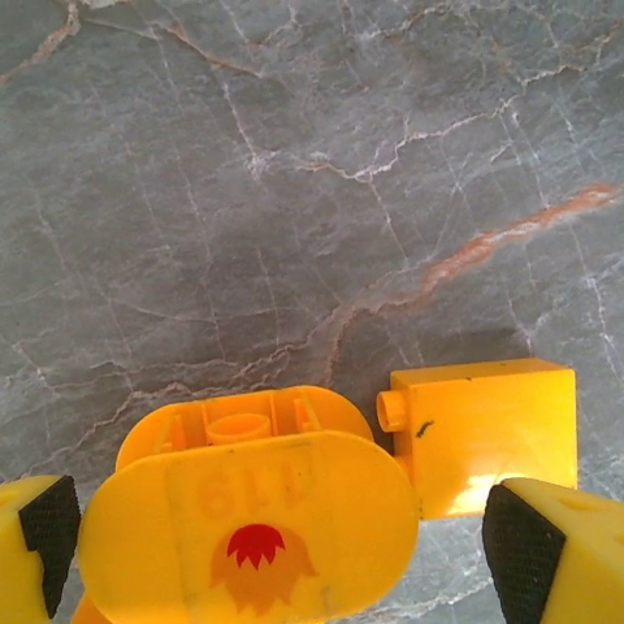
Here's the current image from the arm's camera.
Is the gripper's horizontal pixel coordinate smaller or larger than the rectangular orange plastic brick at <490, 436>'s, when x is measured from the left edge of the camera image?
Smaller

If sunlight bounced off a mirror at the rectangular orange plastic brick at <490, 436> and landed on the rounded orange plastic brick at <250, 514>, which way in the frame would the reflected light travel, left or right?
Left

